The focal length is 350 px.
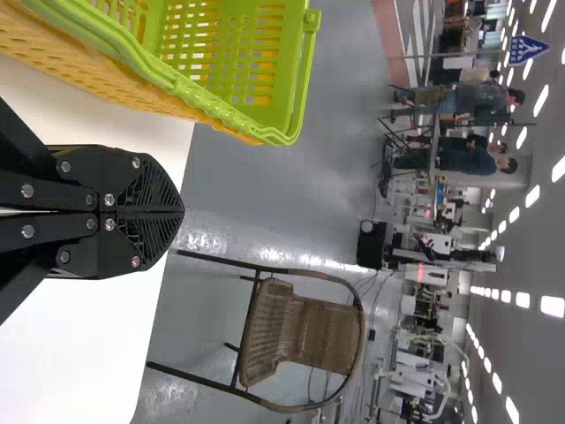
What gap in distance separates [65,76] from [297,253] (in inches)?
94.99

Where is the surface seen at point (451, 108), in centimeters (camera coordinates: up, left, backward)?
(142.7, -230.8, -483.3)

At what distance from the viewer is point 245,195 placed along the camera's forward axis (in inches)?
76.57

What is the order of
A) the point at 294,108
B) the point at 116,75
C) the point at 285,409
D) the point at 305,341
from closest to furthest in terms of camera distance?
the point at 116,75
the point at 294,108
the point at 285,409
the point at 305,341

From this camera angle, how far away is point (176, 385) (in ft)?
5.25

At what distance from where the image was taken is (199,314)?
168.9cm

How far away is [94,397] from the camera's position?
42.0 centimetres

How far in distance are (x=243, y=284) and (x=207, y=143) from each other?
857 mm

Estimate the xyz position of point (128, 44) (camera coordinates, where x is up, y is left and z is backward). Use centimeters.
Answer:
(8.5, 8.1, -17.7)

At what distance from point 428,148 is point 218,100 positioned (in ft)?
17.49

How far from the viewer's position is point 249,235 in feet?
6.64

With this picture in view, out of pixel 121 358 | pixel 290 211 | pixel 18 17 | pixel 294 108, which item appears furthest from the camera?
pixel 290 211

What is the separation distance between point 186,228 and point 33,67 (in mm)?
1264

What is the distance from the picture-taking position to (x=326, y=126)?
2.95 m

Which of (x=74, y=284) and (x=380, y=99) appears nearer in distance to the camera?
(x=74, y=284)

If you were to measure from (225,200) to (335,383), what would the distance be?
3253 millimetres

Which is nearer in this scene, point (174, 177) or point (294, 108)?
point (294, 108)

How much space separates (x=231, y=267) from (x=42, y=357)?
5.095 ft

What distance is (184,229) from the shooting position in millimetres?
1529

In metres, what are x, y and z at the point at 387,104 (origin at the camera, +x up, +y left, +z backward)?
(1.532, -1.473, -5.033)

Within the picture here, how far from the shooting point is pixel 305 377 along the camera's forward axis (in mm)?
3161

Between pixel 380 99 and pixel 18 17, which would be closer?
pixel 18 17

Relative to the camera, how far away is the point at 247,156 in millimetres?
1924
